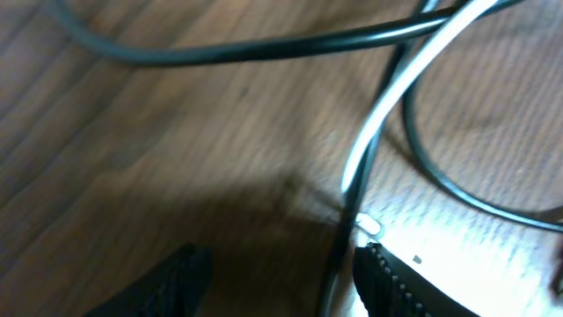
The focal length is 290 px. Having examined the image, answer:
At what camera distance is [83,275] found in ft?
0.31

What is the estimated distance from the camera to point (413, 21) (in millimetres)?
95

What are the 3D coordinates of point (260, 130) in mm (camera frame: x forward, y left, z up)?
(105, 8, 10)

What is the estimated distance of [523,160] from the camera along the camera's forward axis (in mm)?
112

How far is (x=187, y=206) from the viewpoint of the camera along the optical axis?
0.10m

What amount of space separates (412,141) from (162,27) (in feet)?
0.34

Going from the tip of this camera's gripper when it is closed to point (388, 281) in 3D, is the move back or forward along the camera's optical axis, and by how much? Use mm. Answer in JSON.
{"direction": "back", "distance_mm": 27}

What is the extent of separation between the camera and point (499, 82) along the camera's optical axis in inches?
4.49

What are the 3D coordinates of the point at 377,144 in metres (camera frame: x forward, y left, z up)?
(0.108, -0.035, 0.005)

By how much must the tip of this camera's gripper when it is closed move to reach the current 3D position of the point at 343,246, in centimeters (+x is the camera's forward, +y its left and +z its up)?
(0.8, -2.3, 0.2)

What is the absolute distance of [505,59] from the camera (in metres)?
0.12

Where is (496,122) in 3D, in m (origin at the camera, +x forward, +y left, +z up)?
(0.112, -0.085, 0.014)

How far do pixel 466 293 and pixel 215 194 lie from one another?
0.10 m

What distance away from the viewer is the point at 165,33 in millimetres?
105

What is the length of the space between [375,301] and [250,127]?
0.07 meters

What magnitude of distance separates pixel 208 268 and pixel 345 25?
9.9 centimetres

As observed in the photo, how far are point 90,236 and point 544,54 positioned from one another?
0.19m

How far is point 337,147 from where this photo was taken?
0.349ft

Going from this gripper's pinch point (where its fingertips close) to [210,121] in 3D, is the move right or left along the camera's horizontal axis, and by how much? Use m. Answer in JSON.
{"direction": "left", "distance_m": 0.025}

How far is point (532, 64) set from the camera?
0.12 m

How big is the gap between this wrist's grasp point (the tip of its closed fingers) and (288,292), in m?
0.01

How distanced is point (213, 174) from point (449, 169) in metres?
0.09
